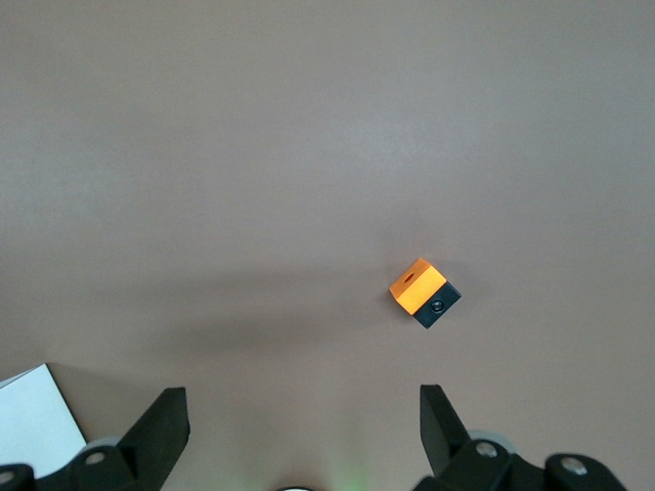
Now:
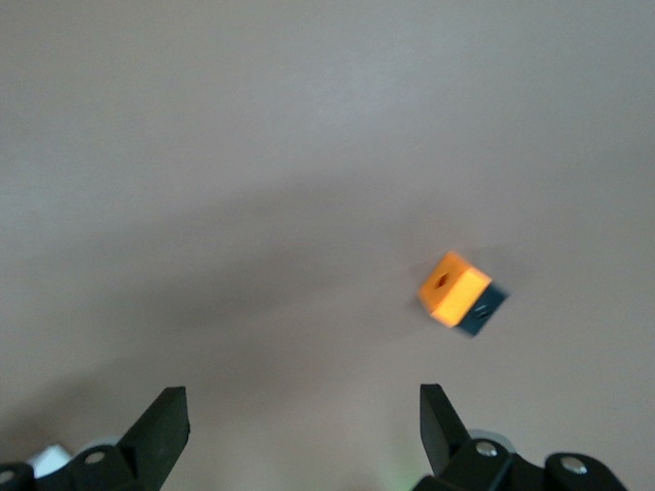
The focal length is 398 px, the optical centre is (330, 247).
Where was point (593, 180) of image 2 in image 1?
[547, 220]
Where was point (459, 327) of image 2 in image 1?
[416, 318]
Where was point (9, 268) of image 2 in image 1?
[54, 201]
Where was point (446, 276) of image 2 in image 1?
[412, 275]
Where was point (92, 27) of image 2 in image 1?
[173, 29]
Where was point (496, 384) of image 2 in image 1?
[446, 390]
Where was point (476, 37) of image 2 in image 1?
[464, 89]
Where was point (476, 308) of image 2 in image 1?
[433, 302]
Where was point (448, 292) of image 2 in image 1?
[410, 285]
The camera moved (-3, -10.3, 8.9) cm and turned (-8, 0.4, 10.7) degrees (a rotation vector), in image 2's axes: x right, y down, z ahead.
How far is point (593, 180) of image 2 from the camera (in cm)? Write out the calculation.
In image 1: (547, 220)
Lens distortion: small
Without the rotation = (547, 220) rotated by (8, -0.4, -10.7) degrees = (535, 123)
Shift in x = 535 - 593 = -58 px
Pixels from centre = 535 - 330 = 205 px
Depth = (focal length · move right - pixels from centre · move ahead) / shift = (398 · (-3) - 205 · 8.9) / (-58) = (-1194 - 1824.5) / (-58) = -3018.5 / (-58) = 52.0 cm
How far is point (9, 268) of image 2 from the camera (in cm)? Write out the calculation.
In image 1: (54, 201)
Lens distortion: small
Without the rotation = (54, 201) rotated by (8, -0.4, -10.7) degrees = (36, 198)
Shift in y = 198 - 268 = -70 px
Pixels from centre = 198 - 247 = -49 px
Depth = (focal length · move down - pixels from centre · move ahead) / shift = (398 · (-10.3) - (-49) · 8.9) / (-70) = (-4099.4 - (-436.1)) / (-70) = -3663.3 / (-70) = 52.3 cm
